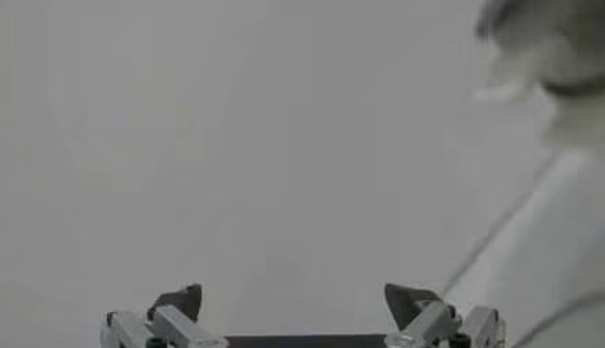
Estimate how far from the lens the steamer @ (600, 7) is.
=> 0.248 m.
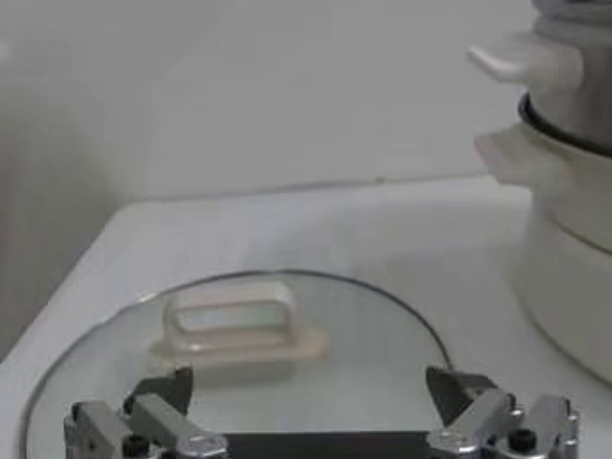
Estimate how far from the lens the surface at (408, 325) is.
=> 0.431 m.
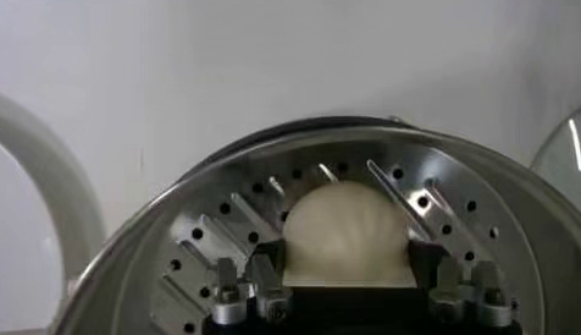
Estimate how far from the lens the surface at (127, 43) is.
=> 0.368 m.
